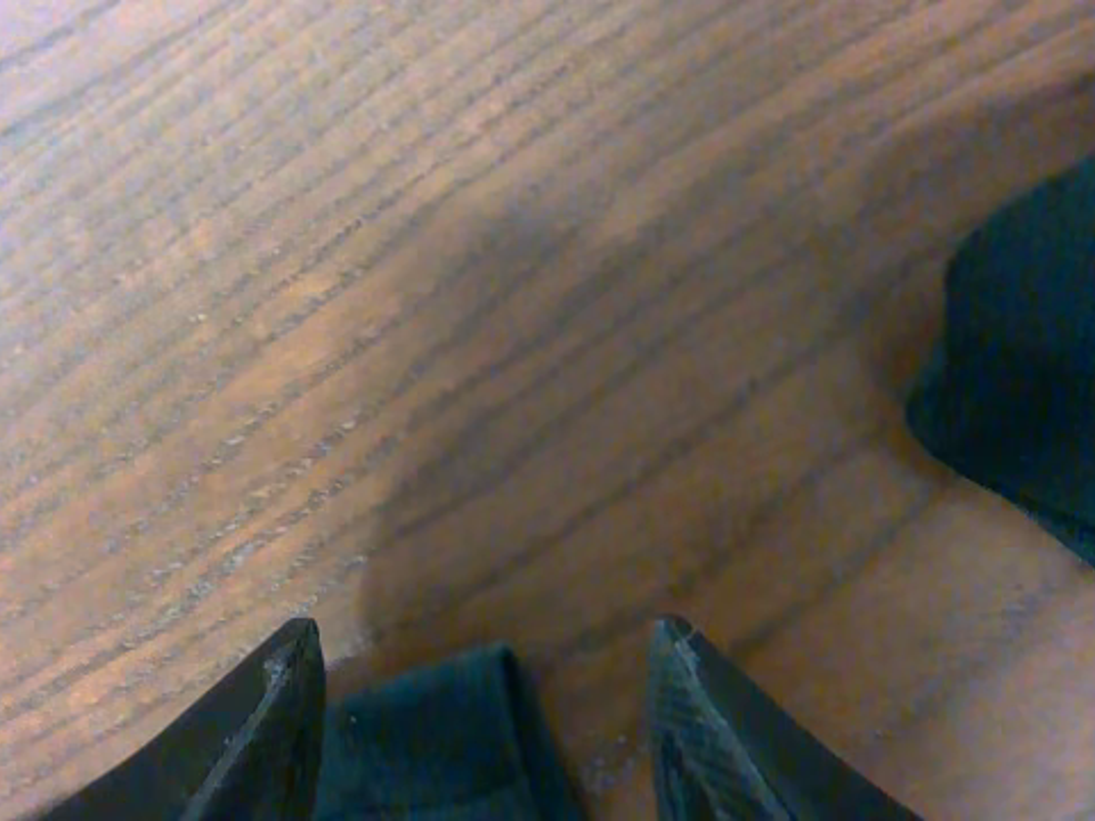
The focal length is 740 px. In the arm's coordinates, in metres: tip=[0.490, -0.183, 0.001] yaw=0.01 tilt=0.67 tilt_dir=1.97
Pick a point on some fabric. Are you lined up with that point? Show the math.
Fabric: pixel (1066, 400)
Spot straight below the gripper: (500, 667)
Error right in the image ≈ 0.067 m
Error up in the image ≈ 0.032 m
Image right, in the arm's axes = (cos(yaw), sin(yaw)) = (cos(0.01), sin(0.01)) = (1.000, 0.010)
Image up, in the arm's axes = (-sin(yaw), cos(yaw)) = (-0.010, 1.000)
Move = error right · image right + error up · image up = 0.067 · (1.000, 0.010) + 0.032 · (-0.010, 1.000) = (0.067, 0.033) m
New position = tip + move = (0.490, -0.183) + (0.067, 0.033) = (0.557, -0.150) m
Distance to move = √(0.067² + 0.033²) = 0.075 m
Lined up (within 0.02 m)? 0.075 ≥ 0.02, so no
